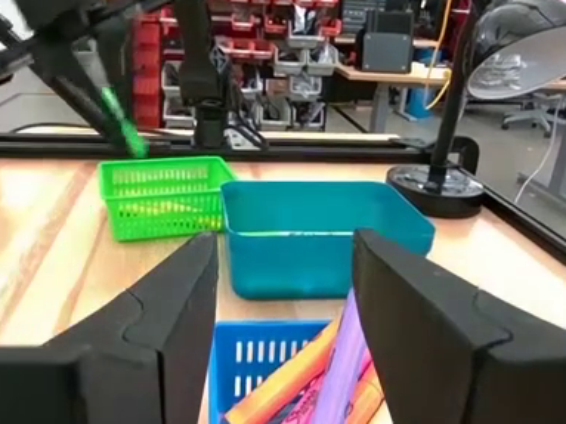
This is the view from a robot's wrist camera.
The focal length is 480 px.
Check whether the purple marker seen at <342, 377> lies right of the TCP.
yes

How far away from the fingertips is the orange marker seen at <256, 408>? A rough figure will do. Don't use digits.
eighteen centimetres

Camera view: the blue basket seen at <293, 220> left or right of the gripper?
right

